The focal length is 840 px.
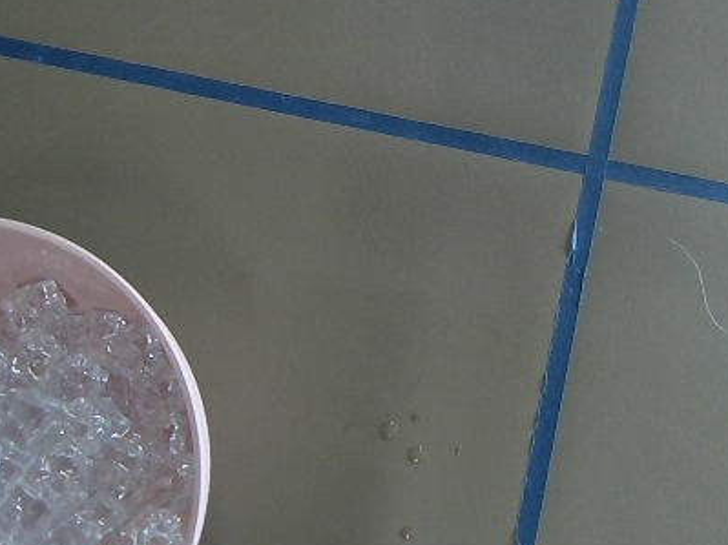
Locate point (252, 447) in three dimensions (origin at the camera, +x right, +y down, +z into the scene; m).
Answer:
(-0.053, 0.084, 0.415)

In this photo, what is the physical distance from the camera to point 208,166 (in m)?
0.431

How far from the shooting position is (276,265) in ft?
1.388

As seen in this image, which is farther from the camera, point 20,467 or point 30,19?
point 30,19

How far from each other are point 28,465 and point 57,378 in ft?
0.129

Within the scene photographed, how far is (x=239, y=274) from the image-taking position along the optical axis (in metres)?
0.424

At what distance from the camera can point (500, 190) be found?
0.417 m

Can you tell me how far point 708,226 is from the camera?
40.6cm

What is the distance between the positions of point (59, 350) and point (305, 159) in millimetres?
145

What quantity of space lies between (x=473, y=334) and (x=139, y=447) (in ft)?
0.526

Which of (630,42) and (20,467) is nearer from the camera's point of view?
(20,467)

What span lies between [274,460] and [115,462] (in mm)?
74

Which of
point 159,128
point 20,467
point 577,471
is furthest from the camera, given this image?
point 159,128

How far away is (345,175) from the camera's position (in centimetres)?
42.4

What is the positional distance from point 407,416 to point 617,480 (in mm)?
104

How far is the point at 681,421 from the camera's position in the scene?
0.398 meters

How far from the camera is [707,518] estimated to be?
39.3cm

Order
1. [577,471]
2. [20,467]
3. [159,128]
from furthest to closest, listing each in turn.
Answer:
1. [159,128]
2. [577,471]
3. [20,467]

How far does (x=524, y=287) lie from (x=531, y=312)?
13 millimetres

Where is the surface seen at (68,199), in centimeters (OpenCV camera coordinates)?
(-14.8, -3.7, 43.6)

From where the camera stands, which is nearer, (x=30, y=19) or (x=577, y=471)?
(x=577, y=471)

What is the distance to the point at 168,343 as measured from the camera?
32.8cm

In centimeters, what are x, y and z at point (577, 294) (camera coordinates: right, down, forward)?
(10.5, 1.1, 40.8)
